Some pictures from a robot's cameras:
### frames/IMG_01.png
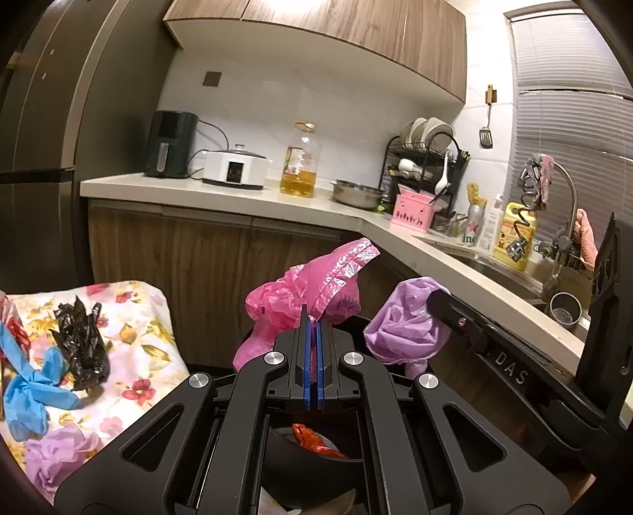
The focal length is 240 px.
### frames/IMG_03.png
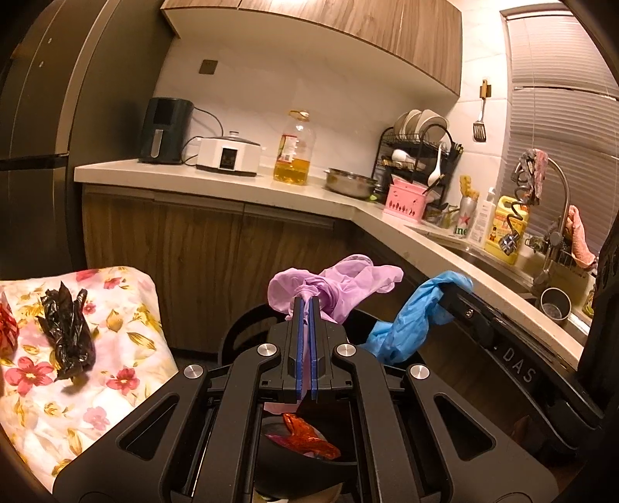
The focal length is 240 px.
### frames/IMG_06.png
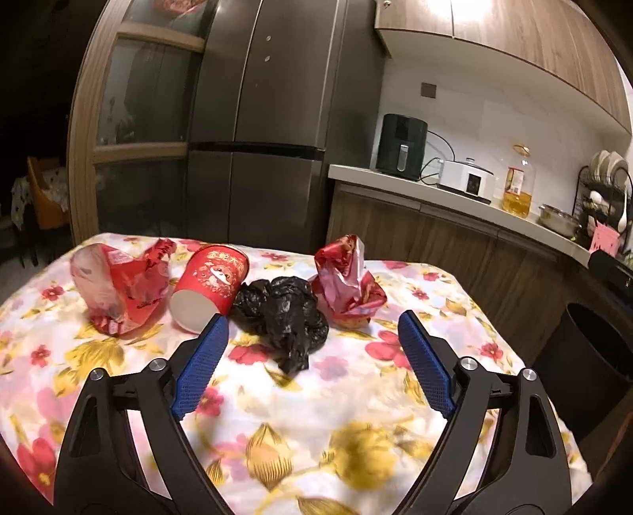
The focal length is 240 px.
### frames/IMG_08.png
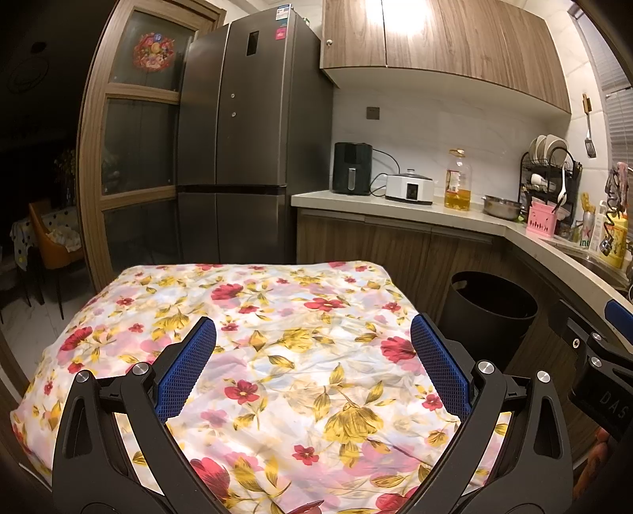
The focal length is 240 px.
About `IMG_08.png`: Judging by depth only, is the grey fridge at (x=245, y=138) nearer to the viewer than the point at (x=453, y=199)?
Yes
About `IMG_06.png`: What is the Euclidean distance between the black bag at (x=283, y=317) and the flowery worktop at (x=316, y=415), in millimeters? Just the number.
82
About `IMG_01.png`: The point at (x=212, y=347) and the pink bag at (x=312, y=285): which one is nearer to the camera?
pink bag at (x=312, y=285)
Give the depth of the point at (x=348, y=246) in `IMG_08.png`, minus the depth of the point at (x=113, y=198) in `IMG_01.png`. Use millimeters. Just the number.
524
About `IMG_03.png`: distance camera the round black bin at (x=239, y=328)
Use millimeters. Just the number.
231
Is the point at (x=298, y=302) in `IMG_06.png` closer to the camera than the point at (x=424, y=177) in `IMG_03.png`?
Yes
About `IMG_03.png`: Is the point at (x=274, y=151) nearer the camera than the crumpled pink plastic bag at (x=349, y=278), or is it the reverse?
crumpled pink plastic bag at (x=349, y=278)
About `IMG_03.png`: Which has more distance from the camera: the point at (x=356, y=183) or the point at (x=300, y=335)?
point at (x=356, y=183)
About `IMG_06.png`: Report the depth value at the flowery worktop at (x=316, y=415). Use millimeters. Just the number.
145
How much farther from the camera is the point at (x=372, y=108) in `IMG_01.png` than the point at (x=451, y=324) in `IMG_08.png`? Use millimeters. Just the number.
769
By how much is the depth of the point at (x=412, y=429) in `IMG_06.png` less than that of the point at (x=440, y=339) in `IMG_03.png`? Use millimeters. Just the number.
221
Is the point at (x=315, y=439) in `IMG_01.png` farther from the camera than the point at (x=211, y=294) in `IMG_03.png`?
No
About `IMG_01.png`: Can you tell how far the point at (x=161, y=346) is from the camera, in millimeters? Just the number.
269
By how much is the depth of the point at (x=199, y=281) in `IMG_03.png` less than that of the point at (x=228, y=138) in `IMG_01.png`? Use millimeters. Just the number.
339
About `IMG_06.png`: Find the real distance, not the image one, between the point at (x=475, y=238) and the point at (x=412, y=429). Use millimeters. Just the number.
721
